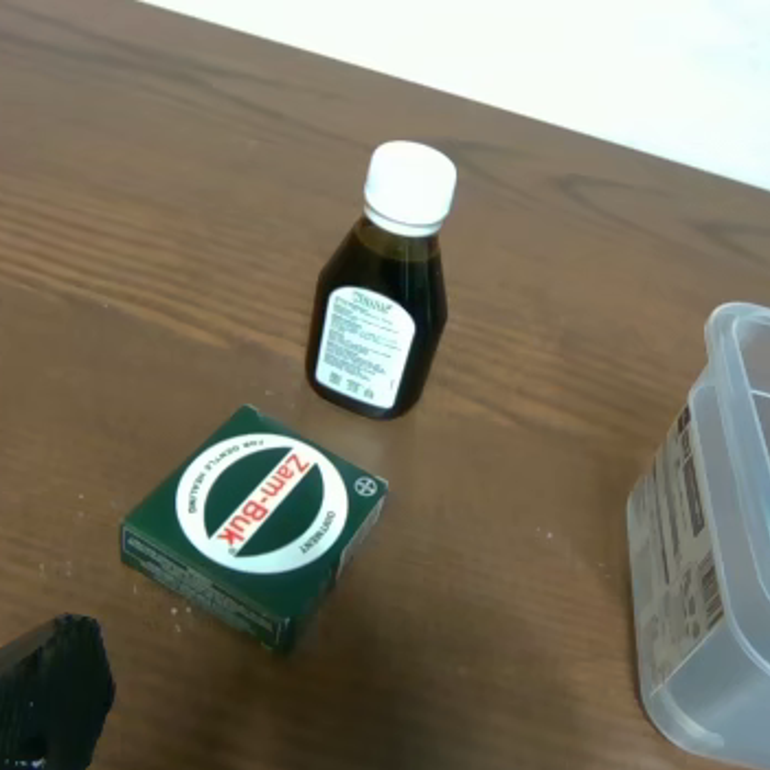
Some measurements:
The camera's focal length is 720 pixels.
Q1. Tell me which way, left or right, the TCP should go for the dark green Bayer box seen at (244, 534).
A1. left

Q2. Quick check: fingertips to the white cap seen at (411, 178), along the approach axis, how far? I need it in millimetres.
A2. The white cap seen at (411, 178) is 179mm ahead.

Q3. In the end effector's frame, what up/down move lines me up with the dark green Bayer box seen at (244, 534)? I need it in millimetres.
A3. It's 68mm down.

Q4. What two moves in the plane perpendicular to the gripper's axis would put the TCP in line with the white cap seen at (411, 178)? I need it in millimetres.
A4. It's 6mm left and 32mm up in the gripper's frame.

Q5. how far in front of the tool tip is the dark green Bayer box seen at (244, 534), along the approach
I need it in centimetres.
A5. Approx. 11.5cm.

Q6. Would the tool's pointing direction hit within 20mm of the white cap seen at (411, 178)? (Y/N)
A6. N

